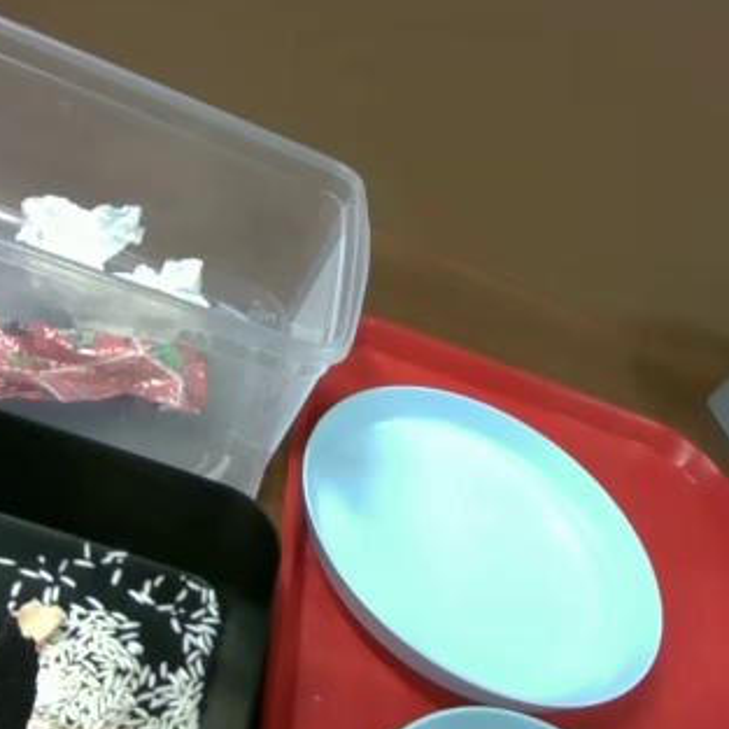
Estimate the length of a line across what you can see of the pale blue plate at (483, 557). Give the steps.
Actual size ~ 18.2 cm
Edges: (318, 424), (640, 681)
Size in the image = sqrt((640 - 318)**2 + (681 - 424)**2) = 412 px
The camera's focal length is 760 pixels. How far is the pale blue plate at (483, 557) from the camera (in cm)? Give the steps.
Depth = focal length * actual size / size in the image = 760 * 18.2 / 412 = 33.6 cm
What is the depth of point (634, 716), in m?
0.33
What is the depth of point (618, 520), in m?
0.39
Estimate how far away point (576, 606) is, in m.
0.36
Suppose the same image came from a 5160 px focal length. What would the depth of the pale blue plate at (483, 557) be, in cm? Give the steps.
Depth = focal length * actual size / size in the image = 5160 * 18.2 / 412 = 227.9 cm
